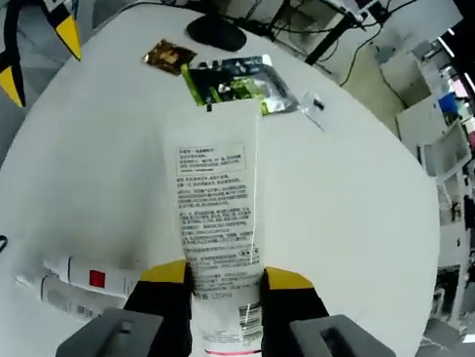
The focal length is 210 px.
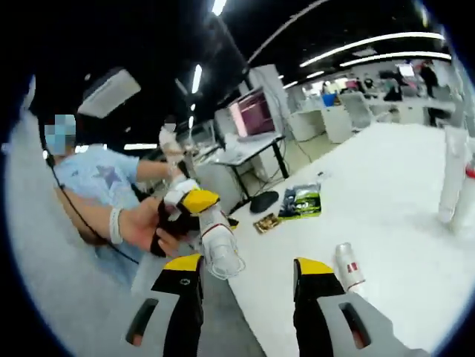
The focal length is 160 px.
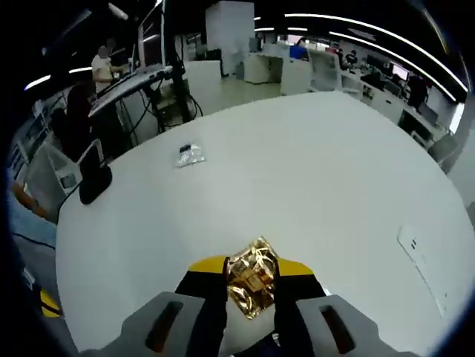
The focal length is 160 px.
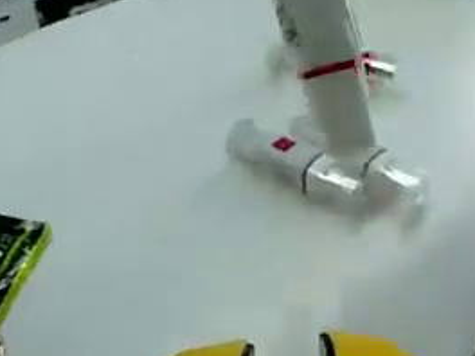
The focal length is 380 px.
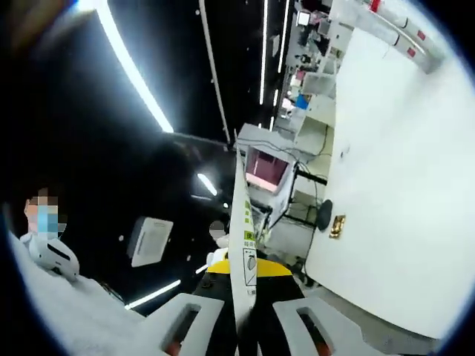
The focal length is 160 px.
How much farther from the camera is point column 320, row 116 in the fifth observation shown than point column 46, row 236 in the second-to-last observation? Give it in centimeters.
221.0 centimeters.
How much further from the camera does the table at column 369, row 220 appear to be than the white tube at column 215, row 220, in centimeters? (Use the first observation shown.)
21.1 centimeters.
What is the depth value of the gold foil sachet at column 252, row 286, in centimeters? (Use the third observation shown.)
12.8 centimeters.
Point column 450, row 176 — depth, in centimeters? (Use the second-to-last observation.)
26.3 centimeters.
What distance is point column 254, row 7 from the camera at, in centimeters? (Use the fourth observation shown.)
71.6 centimeters.
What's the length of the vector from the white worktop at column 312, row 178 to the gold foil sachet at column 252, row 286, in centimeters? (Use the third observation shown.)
16.3 centimeters.
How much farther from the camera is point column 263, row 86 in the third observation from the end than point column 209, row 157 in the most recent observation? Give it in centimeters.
194.4 centimeters.
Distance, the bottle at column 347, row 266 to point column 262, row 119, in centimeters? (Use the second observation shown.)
65.6 centimeters.
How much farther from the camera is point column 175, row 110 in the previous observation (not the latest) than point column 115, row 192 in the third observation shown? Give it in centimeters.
20.1 centimeters.
